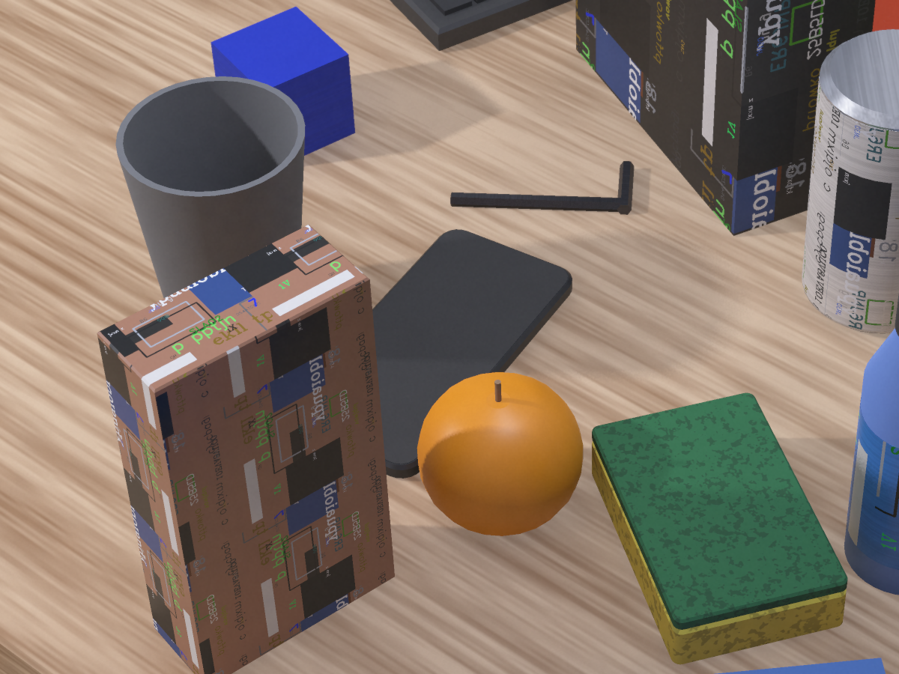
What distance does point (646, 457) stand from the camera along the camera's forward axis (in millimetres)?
961

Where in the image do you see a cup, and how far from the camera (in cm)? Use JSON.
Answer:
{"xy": [212, 156], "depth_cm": 104.1}

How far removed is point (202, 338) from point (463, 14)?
424 mm

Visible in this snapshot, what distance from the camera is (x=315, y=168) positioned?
114.4 centimetres

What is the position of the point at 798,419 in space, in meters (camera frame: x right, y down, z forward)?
(0.148, 0.035, 1.012)

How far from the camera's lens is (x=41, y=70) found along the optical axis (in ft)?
3.96

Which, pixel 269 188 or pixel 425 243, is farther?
pixel 425 243

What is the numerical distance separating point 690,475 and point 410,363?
14.5 centimetres

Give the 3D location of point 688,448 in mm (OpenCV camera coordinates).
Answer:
(96, 45, 964)

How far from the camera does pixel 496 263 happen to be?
107.8cm

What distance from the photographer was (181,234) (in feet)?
3.23

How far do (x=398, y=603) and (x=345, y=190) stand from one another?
25.6 centimetres

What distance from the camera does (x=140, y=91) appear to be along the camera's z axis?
1193mm

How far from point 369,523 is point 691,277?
23.0cm

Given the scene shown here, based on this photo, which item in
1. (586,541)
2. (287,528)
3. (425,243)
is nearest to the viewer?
(287,528)

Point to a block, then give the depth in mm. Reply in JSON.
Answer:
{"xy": [294, 71], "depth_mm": 1121}

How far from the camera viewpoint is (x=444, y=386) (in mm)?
1023

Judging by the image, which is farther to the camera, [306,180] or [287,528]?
[306,180]

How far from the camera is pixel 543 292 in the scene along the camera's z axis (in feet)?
3.49
